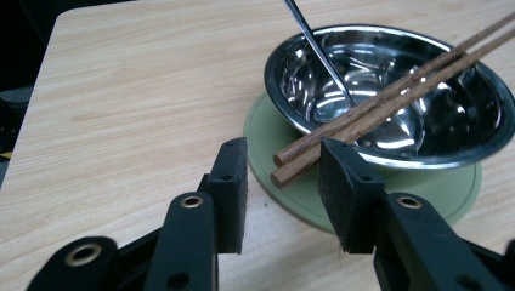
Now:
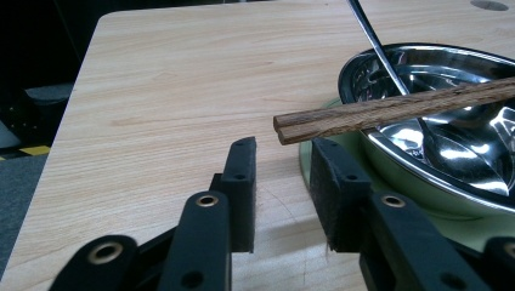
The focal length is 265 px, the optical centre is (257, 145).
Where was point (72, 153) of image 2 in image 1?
[35, 149]
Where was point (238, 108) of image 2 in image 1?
[191, 96]
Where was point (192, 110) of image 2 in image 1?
[148, 101]
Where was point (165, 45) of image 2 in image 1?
[124, 40]
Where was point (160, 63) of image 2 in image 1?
[119, 59]
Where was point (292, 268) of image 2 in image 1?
hidden
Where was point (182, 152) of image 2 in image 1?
[138, 140]
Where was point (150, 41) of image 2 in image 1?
[108, 38]
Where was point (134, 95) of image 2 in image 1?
[93, 91]
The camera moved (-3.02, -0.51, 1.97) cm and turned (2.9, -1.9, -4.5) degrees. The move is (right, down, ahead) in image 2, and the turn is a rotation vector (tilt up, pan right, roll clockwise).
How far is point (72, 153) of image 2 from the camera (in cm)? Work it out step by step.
In image 1: (35, 149)
Lens distortion: small
With the camera's turn undone = (35, 149) rotated by (-2.9, 1.9, 4.5) degrees = (49, 145)
Parallax in x = 49 − 72 = -23 px
Pixels from centre = 49 − 257 = -208 px
Depth = (focal length × move right − pixels from centre × move ahead) / parallax = (265 × (-3.02) − (-208) × 1.97) / (-23) = (-800.3 − (-409.76)) / (-23) = -390.54 / (-23) = 17.0 cm
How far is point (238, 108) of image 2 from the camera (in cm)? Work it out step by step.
In image 1: (191, 96)
Lens distortion: small
With the camera's turn undone = (191, 96) rotated by (-2.9, 1.9, 4.5) degrees = (204, 105)
Parallax in x = 204 − 238 = -34 px
Pixels from centre = 204 − 257 = -53 px
Depth = (focal length × move right − pixels from centre × move ahead) / parallax = (265 × (-3.02) − (-53) × 1.97) / (-34) = (-800.3 − (-104.41)) / (-34) = -695.89 / (-34) = 20.5 cm
